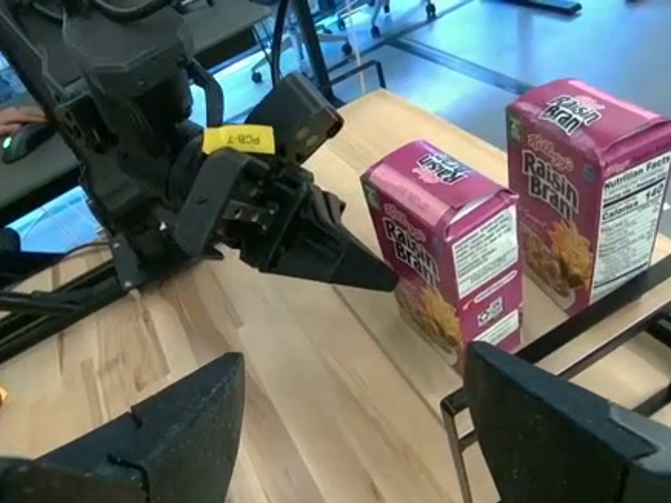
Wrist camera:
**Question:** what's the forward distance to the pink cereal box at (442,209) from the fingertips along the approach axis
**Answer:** 12.4 centimetres

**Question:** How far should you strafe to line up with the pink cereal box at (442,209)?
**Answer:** Right 5.0 centimetres

